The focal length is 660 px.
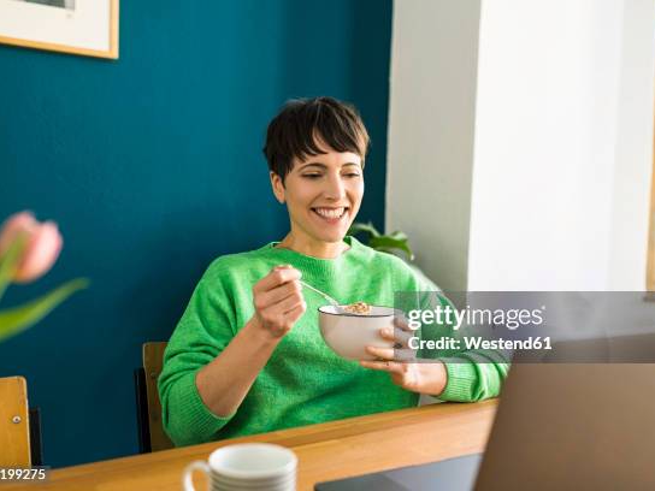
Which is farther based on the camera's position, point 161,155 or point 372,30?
point 372,30

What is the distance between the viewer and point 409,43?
2.19 m

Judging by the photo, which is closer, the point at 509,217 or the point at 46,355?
the point at 46,355

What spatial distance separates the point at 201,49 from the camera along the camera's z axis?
1.85 m

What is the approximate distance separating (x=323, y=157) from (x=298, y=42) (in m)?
0.82

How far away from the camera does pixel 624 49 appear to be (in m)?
2.40

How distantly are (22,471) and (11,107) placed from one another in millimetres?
1039

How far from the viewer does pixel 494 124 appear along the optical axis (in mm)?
2047

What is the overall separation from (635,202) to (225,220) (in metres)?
1.55

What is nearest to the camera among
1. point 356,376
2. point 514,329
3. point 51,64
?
point 356,376

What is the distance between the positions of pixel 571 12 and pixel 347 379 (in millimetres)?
1607

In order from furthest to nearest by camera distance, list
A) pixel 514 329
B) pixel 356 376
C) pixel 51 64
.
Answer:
pixel 514 329, pixel 51 64, pixel 356 376

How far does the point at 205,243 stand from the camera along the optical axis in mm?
1885

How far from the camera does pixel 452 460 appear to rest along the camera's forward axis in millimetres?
895

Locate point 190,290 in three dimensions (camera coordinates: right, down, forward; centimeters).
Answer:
(-39, 13, 187)

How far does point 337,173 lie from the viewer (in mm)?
1340

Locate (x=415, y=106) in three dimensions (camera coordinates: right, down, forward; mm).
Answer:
(292, -459, 2172)

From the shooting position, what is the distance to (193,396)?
1.07 metres

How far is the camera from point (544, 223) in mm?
2205

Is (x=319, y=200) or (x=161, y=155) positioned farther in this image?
(x=161, y=155)

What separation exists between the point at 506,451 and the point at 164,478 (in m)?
0.45

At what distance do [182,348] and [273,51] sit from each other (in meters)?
1.12

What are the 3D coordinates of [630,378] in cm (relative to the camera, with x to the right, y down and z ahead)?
(26, 11, 57)
